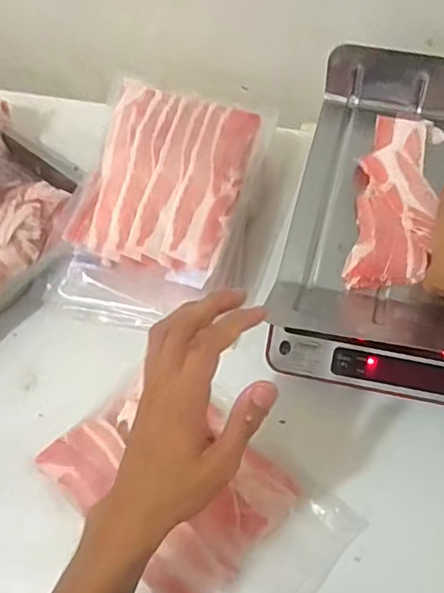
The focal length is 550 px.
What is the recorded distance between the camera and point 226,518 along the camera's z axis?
50.2 cm

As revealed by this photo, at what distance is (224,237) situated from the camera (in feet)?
2.04

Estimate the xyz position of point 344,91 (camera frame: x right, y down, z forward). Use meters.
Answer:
(0.143, -0.229, 0.651)

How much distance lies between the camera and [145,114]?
657mm

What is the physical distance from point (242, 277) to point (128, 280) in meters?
0.13

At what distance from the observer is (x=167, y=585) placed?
0.49m

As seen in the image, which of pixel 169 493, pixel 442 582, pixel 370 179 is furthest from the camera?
pixel 370 179

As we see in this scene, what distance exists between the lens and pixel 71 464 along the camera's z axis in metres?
0.54

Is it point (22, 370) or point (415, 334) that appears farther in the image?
point (22, 370)

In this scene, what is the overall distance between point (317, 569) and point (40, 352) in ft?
1.25

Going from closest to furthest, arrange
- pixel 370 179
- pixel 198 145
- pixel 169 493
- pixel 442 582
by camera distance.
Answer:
pixel 169 493
pixel 442 582
pixel 370 179
pixel 198 145

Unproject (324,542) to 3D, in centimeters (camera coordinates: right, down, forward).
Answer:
(9.9, 23.8, 49.3)

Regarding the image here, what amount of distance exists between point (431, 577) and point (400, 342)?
0.769 ft

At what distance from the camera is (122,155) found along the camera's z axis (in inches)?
25.44

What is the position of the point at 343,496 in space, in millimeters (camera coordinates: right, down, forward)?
(122, 201, 518)

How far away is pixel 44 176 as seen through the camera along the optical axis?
78.5 cm

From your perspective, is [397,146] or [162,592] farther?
[397,146]

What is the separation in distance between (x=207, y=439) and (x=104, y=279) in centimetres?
31.2

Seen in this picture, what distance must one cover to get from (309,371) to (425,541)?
20.7 cm

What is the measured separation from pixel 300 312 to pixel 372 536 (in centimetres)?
23.5

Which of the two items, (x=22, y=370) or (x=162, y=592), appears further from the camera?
(x=22, y=370)

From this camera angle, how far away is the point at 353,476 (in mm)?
531

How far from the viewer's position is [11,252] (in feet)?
2.23
